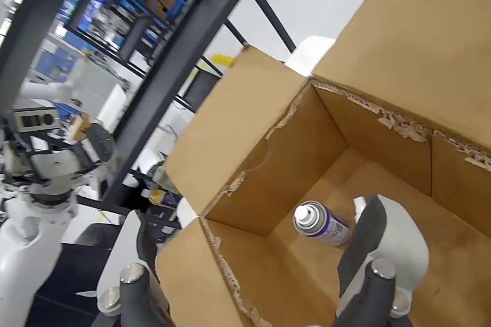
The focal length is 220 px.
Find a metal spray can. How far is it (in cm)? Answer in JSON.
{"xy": [320, 223], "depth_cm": 25.9}
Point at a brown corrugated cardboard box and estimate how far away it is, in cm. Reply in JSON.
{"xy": [435, 60], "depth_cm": 17.0}
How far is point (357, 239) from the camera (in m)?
0.092
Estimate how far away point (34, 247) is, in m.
0.370
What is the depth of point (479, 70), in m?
0.147
